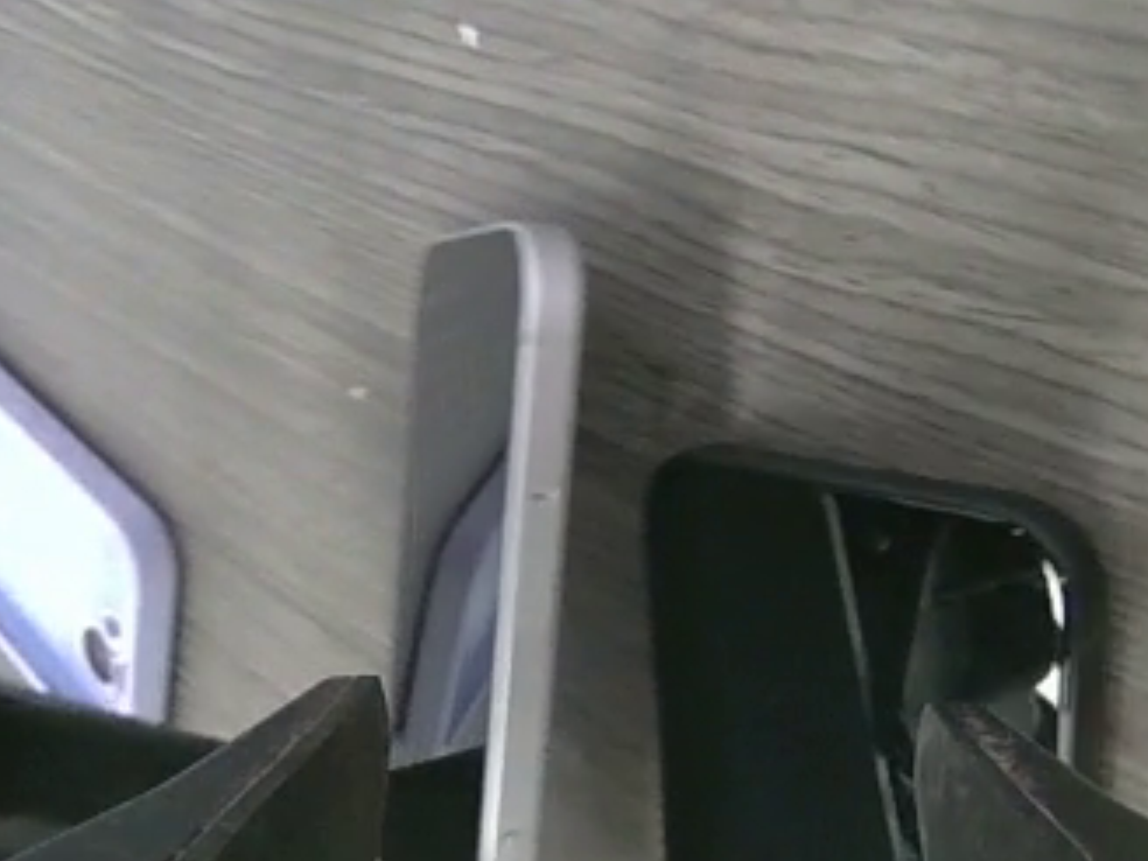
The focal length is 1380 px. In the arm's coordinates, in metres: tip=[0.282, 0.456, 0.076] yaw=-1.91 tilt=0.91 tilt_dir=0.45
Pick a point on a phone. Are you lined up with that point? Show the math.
Phone: at (481, 666)
Where the gripper would land if lowered vertically: (884, 628)
Error right in the picture ≈ -0.040 m
Error up in the picture ≈ -0.006 m
Picture right, in the arm's axes = (cos(yaw), sin(yaw)) = (cos(-1.91), sin(-1.91)) = (-0.333, -0.943)
Picture up, in the arm's axes = (-sin(yaw), cos(yaw)) = (0.943, -0.333)
Move = error right × picture right + error up × picture up = -0.040 × (-0.333, -0.943) + (-0.006) × (0.943, -0.333) = (0.008, 0.040) m
Goal = tip + move = (0.282, 0.456) + (0.008, 0.040) = (0.290, 0.496) m
Distance to move = √(0.008² + 0.040²) = 0.041 m
Lined up (within 0.02 m)? 0.041 ≥ 0.02, so no
